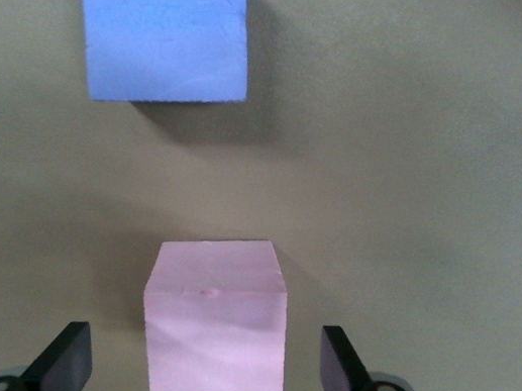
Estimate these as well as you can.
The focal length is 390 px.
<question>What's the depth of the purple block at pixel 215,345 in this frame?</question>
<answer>Approximately 16.1 centimeters.</answer>
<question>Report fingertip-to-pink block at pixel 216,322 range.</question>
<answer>1.4 centimeters from the fingertips.</answer>
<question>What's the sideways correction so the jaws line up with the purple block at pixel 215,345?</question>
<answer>0.4 centimeters to the right or so.</answer>
